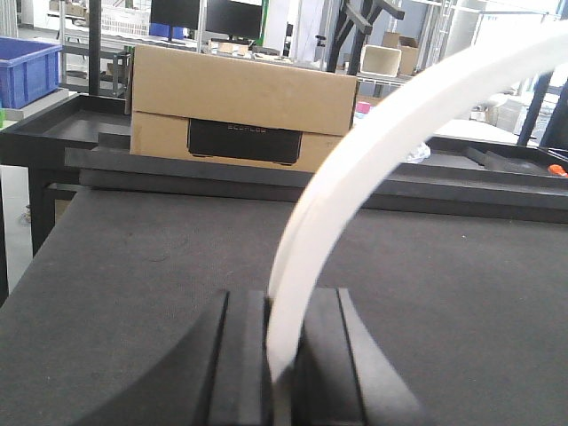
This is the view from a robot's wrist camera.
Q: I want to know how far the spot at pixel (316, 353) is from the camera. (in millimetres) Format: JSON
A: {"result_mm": 84}
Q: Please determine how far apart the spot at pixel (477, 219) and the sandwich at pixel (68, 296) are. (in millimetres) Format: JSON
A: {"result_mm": null}
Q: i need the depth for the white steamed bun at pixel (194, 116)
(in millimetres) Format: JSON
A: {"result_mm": null}
